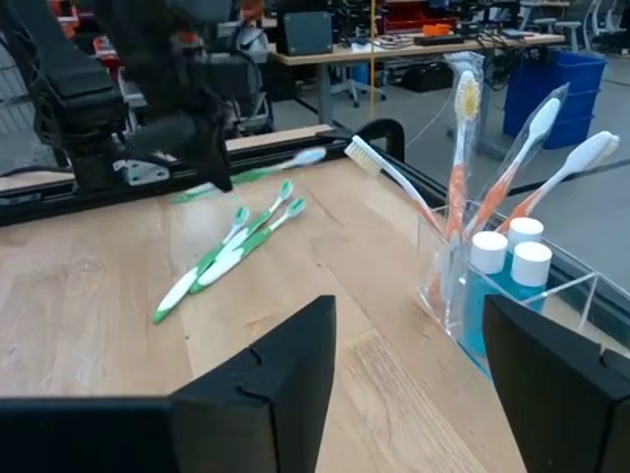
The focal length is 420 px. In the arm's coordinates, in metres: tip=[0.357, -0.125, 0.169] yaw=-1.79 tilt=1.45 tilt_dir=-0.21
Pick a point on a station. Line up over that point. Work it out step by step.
Station: pixel (404, 355)
Spot straight below the gripper: below the picture
Error right in the picture ≈ 0.012 m
Error up in the picture ≈ 0.155 m
Picture right, in the arm's axes = (cos(yaw), sin(yaw)) = (cos(-1.79), sin(-1.79)) = (-0.217, -0.976)
Picture up, in the arm's axes = (-sin(yaw), cos(yaw)) = (0.976, -0.217)
Move = error right * picture right + error up * picture up = 0.012 * (-0.217, -0.976) + 0.155 * (0.976, -0.217) = (0.149, -0.045) m
Goal = tip + move = (0.357, -0.125) + (0.149, -0.045) = (0.506, -0.170) m
Distance to move = sqrt(0.149^2 + (-0.045)^2) = 0.156 m
Lined up before the move (within 0.02 m)? 0.156 >= 0.02, so no
